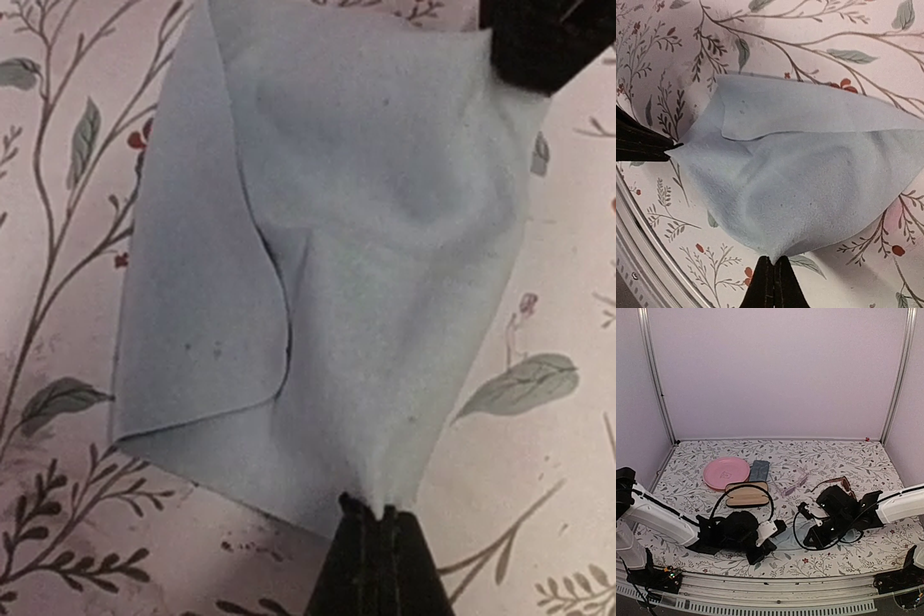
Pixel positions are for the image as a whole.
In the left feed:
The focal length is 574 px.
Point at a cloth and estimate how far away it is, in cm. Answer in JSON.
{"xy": [349, 236], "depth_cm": 12.8}
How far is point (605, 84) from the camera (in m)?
0.16
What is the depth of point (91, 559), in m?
0.11
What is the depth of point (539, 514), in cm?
11.4
